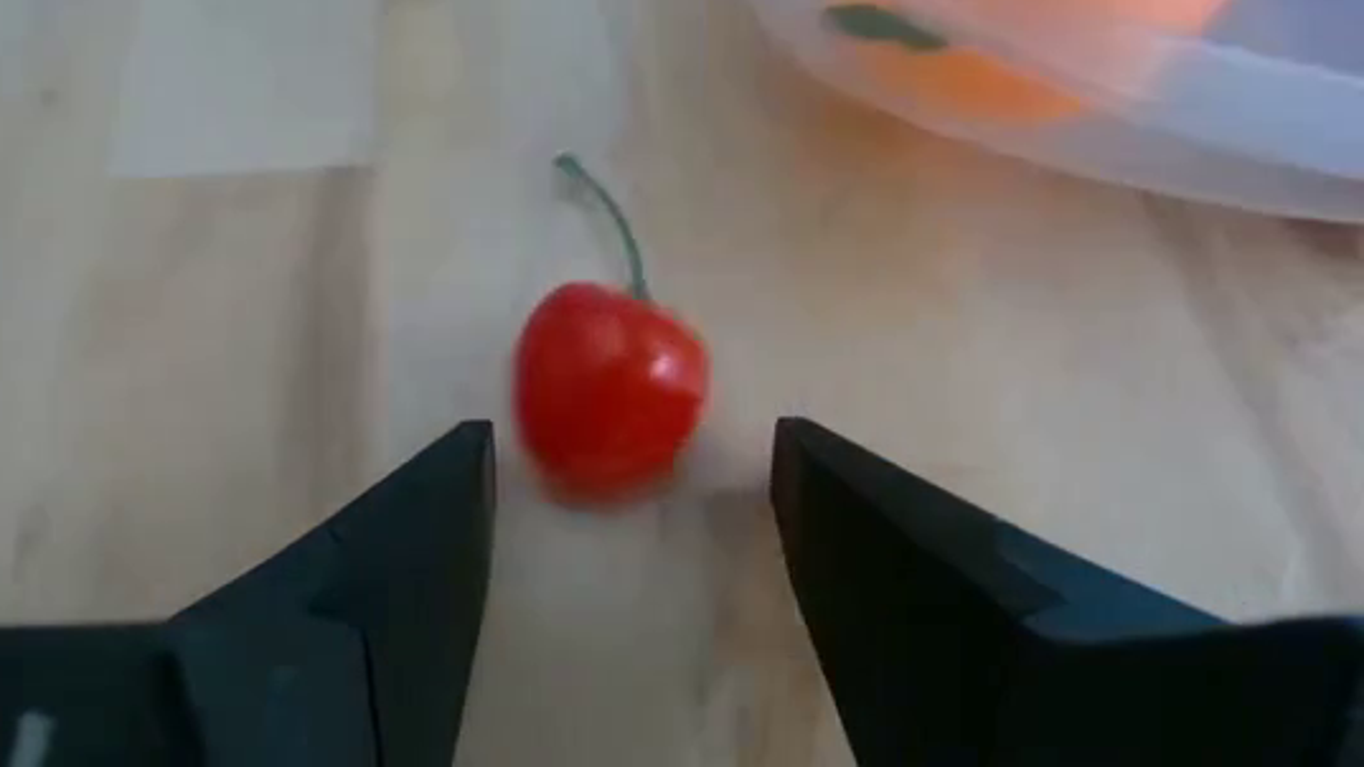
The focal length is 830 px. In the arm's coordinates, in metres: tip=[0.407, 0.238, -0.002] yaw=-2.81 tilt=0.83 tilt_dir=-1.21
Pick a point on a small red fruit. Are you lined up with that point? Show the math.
Small red fruit: pixel (610, 369)
Spot straight below the gripper: (648, 453)
Error right in the image ≈ -0.004 m
Error up in the image ≈ 0.009 m
Image right, in the arm's axes = (cos(yaw), sin(yaw)) = (cos(-2.81), sin(-2.81)) = (-0.946, -0.326)
Image up, in the arm's axes = (-sin(yaw), cos(yaw)) = (0.326, -0.946)
Move = error right × image right + error up × image up = -0.004 × (-0.946, -0.326) + 0.009 × (0.326, -0.946) = (0.007, -0.007) m
Goal = tip + move = (0.407, 0.238) + (0.007, -0.007) = (0.414, 0.231) m
Length of the move = √(0.007² + (-0.007)²) = 0.010 m
Lined up (within 0.02 m)? 0.010 < 0.02, so yes
